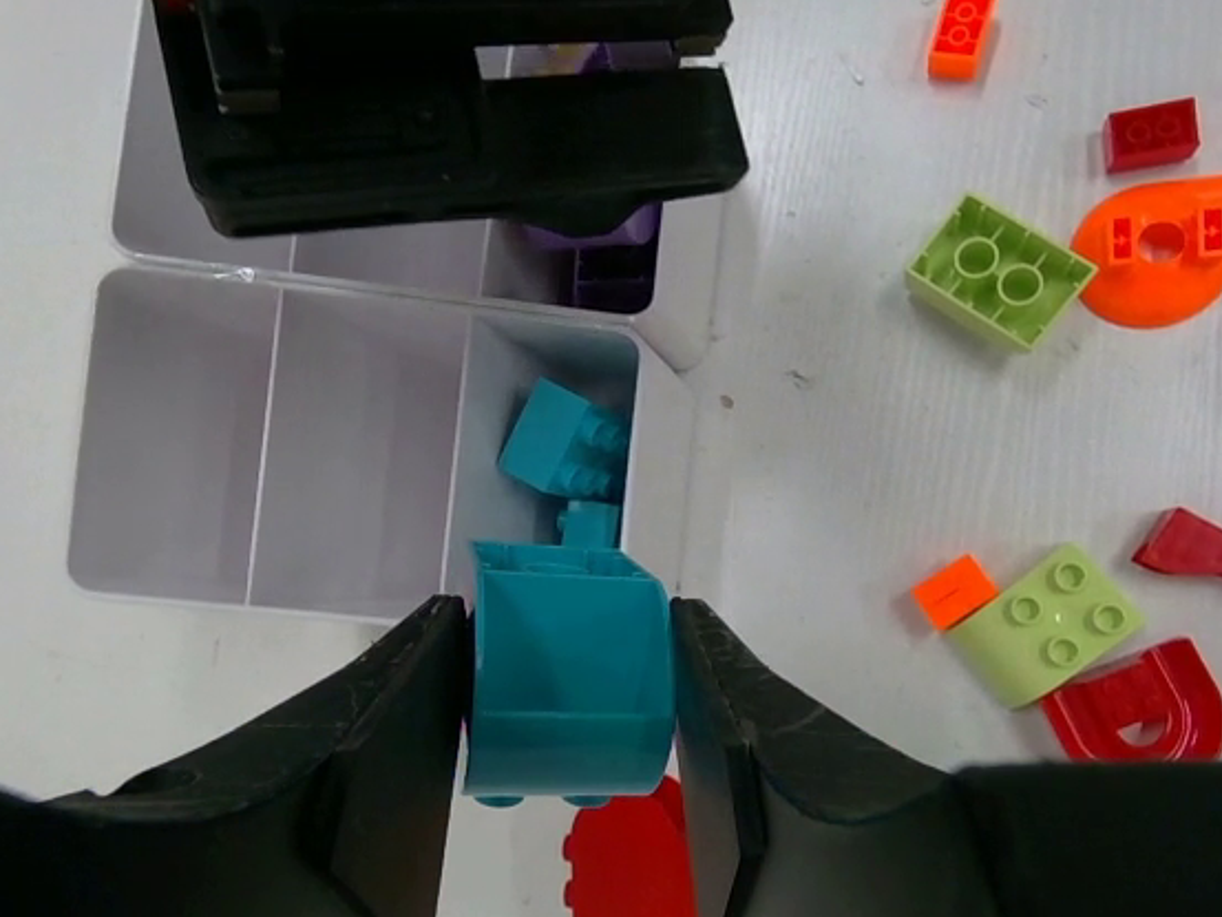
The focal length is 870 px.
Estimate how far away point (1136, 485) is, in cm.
27.4
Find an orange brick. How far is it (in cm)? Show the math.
Pixel: (957, 588)
Edges: (924, 613), (985, 573)
Apparent size = sqrt((985 - 924)^2 + (613 - 573)^2) = 73 px
Actual size ≈ 2.3 cm
Depth = focal length * actual size / apparent size = 870 * 2.3 / 73 = 27.4 cm
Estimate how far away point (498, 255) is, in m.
0.257
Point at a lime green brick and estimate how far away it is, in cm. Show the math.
Pixel: (1066, 615)
Edges: (982, 678), (1110, 580)
Apparent size = sqrt((1110 - 982)^2 + (678 - 580)^2) = 161 px
Actual size ≈ 4.8 cm
Depth = focal length * actual size / apparent size = 870 * 4.8 / 161 = 25.9 cm
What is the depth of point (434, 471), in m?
0.335
